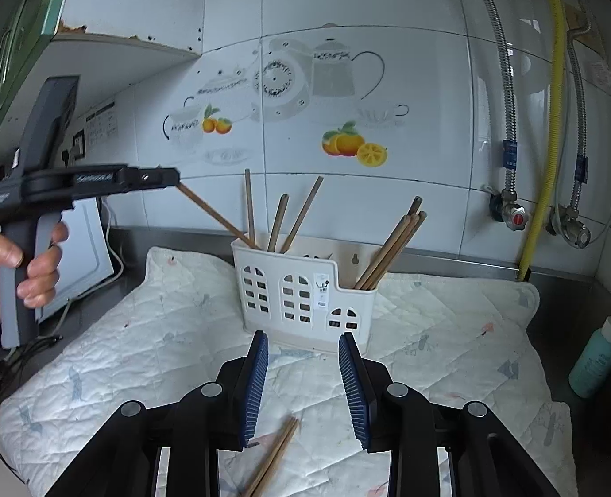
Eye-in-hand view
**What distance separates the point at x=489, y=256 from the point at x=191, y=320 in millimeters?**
513

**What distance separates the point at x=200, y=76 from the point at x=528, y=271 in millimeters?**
667

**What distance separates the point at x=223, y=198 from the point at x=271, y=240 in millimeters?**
224

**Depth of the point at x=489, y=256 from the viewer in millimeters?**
375

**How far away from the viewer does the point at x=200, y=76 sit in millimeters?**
410

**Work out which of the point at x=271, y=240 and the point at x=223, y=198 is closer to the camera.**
point at x=271, y=240

